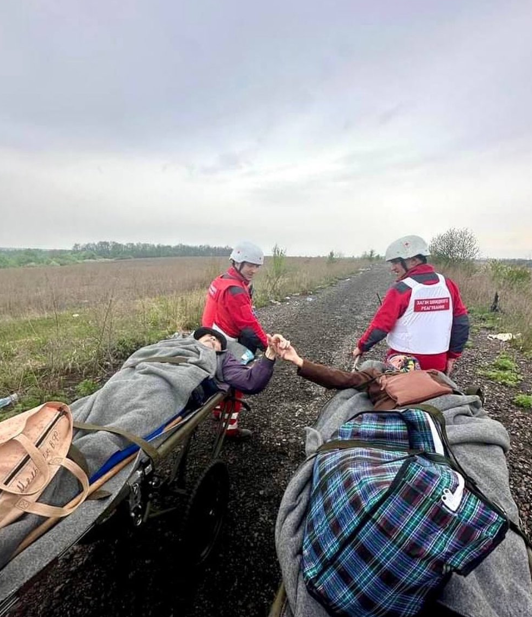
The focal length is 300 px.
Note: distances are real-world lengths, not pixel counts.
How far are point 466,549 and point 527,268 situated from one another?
711 inches

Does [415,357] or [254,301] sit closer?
[415,357]

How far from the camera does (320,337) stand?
24.8ft

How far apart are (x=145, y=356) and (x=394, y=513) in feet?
6.96

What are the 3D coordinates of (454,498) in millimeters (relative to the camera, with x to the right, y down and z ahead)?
(633, 639, 1008)

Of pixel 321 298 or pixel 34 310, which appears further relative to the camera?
pixel 321 298

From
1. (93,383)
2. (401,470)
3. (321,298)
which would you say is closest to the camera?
(401,470)

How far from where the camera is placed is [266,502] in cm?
260

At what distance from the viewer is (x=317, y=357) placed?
614cm

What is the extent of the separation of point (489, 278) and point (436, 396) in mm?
17123

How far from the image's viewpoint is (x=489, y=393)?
15.6 feet

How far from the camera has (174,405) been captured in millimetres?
2086

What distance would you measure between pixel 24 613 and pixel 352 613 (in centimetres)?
206

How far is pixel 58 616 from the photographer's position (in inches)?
70.0

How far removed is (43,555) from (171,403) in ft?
3.26

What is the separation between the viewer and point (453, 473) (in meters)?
1.10

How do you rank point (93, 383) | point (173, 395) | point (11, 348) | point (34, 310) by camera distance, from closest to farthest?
1. point (173, 395)
2. point (93, 383)
3. point (11, 348)
4. point (34, 310)

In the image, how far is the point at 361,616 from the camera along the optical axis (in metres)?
1.03

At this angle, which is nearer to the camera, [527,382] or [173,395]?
[173,395]

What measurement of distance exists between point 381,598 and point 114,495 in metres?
1.19

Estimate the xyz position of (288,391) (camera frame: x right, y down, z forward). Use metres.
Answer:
(0.35, 1.30, 4.69)

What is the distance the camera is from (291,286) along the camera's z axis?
610 inches

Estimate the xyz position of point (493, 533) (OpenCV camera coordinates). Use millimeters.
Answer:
(725, 719, 959)
